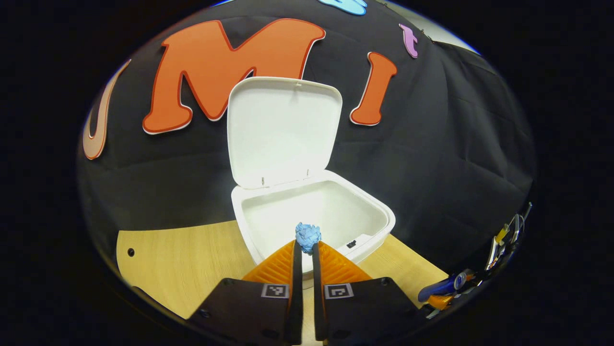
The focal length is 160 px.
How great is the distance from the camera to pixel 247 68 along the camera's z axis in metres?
0.22

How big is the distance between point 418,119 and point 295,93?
1.573 ft

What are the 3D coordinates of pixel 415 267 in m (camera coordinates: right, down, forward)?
(0.349, 0.332, 0.312)

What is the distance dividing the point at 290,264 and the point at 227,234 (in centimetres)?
42.2

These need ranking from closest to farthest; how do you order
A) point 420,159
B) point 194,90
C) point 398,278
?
point 194,90
point 398,278
point 420,159

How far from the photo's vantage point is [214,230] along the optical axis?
41.1 cm

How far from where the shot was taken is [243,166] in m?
0.24

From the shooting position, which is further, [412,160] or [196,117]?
[412,160]

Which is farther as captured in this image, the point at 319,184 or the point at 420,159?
the point at 420,159

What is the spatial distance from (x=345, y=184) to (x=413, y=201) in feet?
1.34

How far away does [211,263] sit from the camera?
30.1 centimetres

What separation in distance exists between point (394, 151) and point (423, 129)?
156mm

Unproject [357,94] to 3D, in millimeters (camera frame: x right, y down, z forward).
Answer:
(143, -264, 364)

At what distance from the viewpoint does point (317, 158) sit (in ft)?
1.03

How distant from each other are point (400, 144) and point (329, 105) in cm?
38.4

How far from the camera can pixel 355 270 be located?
0.270ft

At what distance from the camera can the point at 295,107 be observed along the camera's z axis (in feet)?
0.76

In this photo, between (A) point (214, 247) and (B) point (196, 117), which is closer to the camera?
(B) point (196, 117)

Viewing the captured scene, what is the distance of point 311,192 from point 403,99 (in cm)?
52.0

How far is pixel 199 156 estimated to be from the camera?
28.8cm

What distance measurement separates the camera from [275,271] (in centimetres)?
8.3

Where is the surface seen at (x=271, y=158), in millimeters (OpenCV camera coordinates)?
(-61, -35, 261)

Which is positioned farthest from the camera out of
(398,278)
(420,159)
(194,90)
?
(420,159)
